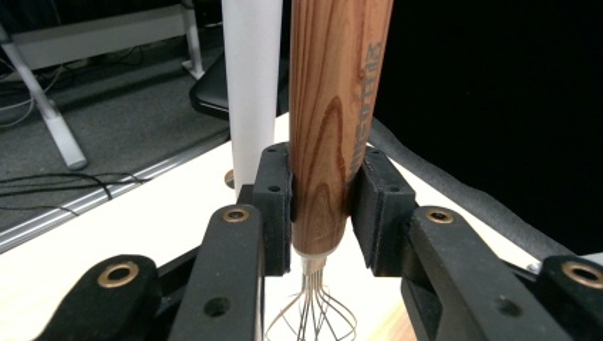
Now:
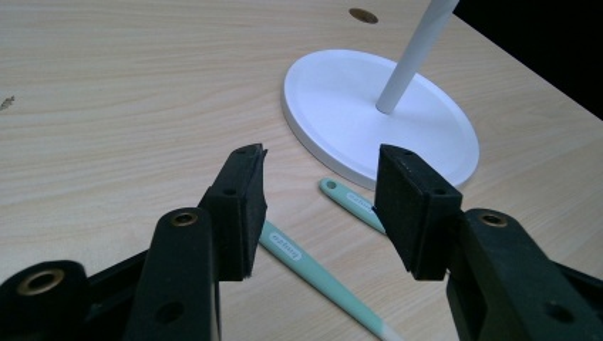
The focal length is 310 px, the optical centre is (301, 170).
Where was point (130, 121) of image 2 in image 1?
out of view
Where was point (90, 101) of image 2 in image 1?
out of view
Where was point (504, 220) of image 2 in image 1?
on the gripper
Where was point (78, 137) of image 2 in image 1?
out of view
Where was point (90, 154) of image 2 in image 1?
out of view
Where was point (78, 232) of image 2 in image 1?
out of view
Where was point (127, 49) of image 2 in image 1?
out of view
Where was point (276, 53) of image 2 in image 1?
hidden
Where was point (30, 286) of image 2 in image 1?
on the gripper
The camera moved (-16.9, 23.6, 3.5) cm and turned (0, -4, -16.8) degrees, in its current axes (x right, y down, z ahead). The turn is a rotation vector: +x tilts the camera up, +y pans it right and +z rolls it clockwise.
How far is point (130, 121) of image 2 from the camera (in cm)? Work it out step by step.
Match in image 1: out of view, so can't triangulate
Estimated depth ~ 23.8 cm
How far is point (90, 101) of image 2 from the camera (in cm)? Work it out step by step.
Match in image 1: out of view, so can't triangulate
Estimated depth ~ 24.1 cm
